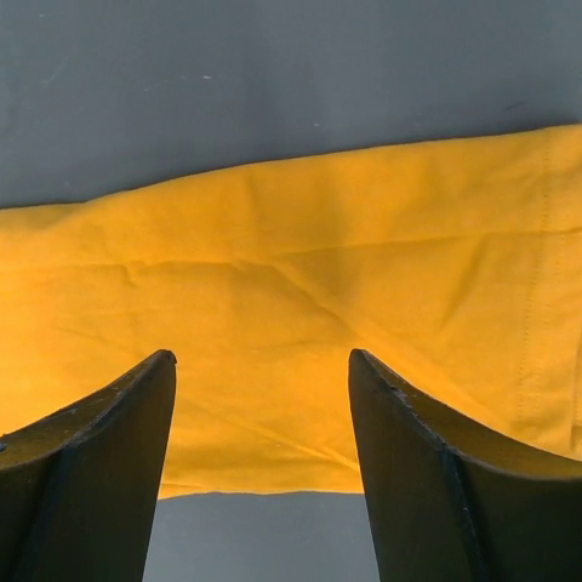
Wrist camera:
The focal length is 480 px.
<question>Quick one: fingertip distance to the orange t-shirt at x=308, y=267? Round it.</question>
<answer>roughly 7 centimetres</answer>
